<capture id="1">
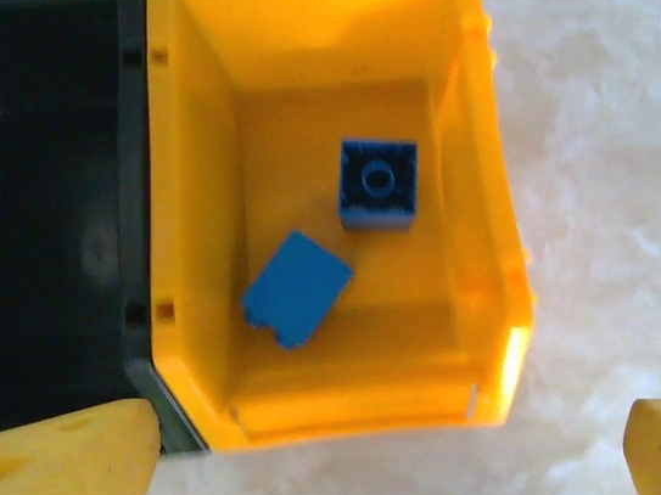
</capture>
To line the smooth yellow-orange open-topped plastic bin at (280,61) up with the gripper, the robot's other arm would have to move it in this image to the right.
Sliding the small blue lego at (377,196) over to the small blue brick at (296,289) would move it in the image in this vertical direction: down.
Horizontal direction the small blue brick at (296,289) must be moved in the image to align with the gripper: right.
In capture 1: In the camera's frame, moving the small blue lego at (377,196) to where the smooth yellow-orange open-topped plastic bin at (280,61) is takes 45 mm to the left, 63 mm up and 18 mm forward.
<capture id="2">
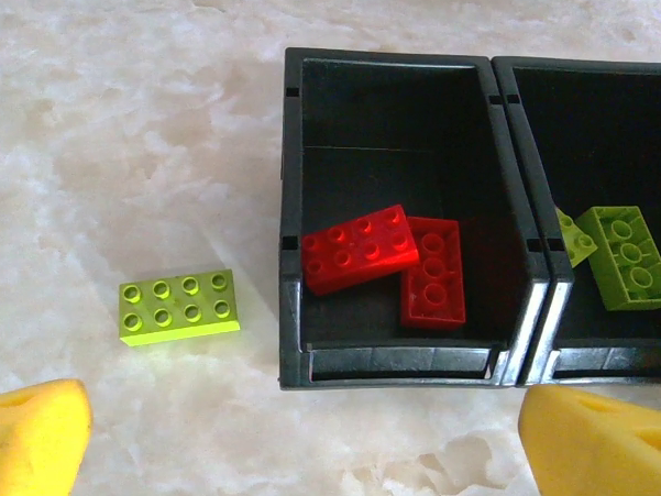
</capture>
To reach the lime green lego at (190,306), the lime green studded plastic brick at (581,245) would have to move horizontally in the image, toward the left.
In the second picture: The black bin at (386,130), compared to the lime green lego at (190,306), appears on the right side in the image.
